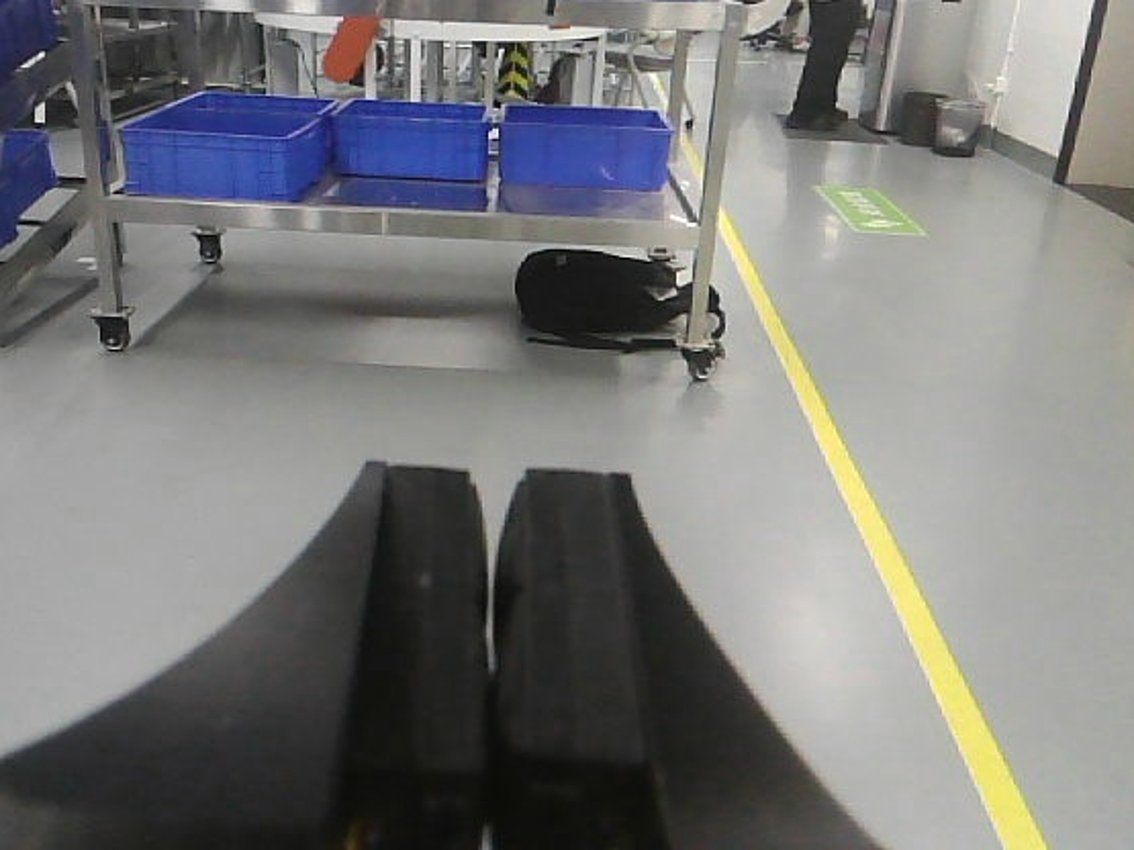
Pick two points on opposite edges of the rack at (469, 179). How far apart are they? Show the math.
Actual span ≈ 142.0 cm
Opposite edges: (86, 166), (719, 189)
Apparent span = √((719 − 86)² + (189 − 166)²) = 633 px
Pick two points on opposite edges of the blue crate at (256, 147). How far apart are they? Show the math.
Actual span ≈ 49.0 cm
Opposite edges: (123, 140), (329, 152)
Apparent span = √((329 − 123)² + (152 − 140)²) = 206 px
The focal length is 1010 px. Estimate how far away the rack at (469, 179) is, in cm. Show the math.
Distance from the camera = focal length × actual span ÷ apparent span = 1010 × 142.0 ÷ 633 = 226.6 cm
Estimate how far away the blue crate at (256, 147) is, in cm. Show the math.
Distance from the camera = focal length × actual span ÷ apparent span = 1010 × 49.0 ÷ 206 = 240.2 cm
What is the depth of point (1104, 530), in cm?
186.7
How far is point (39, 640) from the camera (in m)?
1.467
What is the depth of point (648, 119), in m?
2.804
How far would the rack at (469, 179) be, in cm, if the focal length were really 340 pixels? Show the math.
Distance from the camera = focal length × actual span ÷ apparent span = 340 × 142.0 ÷ 633 = 76.3 cm
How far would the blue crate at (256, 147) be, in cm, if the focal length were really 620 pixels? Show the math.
Distance from the camera = focal length × actual span ÷ apparent span = 620 × 49.0 ÷ 206 = 147.5 cm
